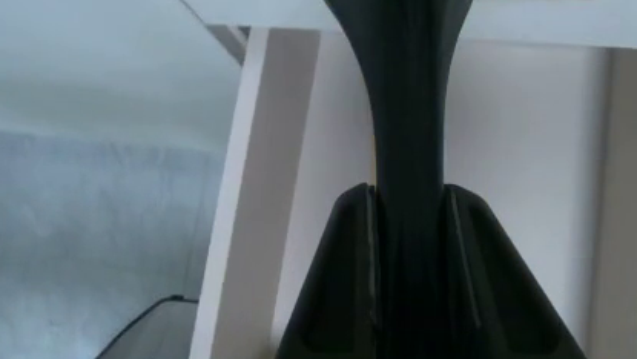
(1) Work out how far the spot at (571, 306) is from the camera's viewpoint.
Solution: 18.4 inches
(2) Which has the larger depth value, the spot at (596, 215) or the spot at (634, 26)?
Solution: the spot at (596, 215)
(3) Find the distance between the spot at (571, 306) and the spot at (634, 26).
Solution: 11.0 inches
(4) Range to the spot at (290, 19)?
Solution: 14.3 inches
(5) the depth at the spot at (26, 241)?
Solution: 43.8 inches
